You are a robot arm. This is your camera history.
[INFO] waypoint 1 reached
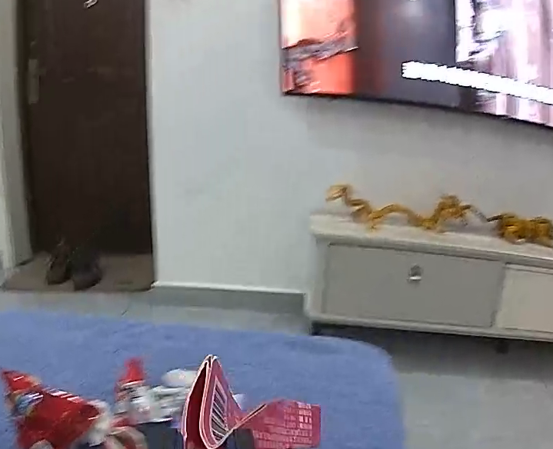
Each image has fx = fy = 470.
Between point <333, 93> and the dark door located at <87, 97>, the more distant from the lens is the dark door located at <87, 97>.
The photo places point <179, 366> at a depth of 0.50m.
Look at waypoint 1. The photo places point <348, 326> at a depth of 1.59m.
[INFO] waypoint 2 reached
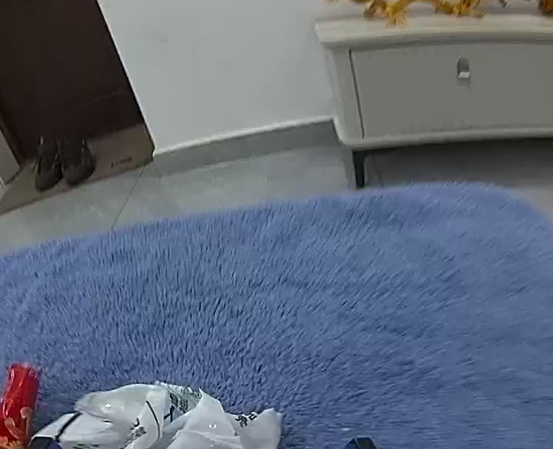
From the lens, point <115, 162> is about 1.81m away.
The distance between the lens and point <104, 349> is 0.23m.
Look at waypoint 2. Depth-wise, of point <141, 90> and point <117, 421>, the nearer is point <117, 421>.
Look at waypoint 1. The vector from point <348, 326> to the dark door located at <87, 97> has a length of 1.72m.
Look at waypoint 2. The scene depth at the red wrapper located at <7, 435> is 0.17m.
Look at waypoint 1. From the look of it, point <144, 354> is 0.53m from the camera.
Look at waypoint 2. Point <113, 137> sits 2.08m from the camera.
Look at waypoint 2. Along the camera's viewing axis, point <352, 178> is 1.29m out.
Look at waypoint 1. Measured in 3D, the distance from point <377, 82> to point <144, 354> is 1.27m.
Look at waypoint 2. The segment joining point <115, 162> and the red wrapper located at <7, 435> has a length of 1.75m.
